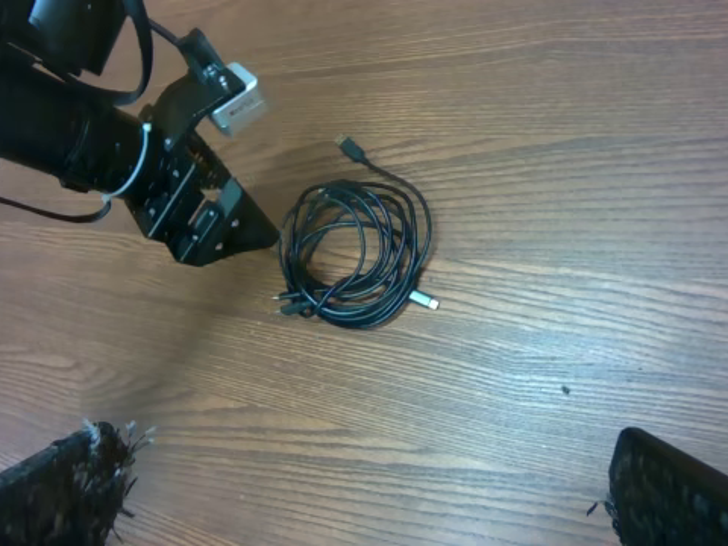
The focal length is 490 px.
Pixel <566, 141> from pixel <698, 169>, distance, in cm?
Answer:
10.5 cm
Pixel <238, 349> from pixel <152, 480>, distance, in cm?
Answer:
16.0 cm
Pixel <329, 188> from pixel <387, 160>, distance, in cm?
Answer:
6.5 cm
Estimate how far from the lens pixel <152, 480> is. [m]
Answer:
0.505 m
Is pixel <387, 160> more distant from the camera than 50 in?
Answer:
No
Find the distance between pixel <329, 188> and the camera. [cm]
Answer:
49.7 cm
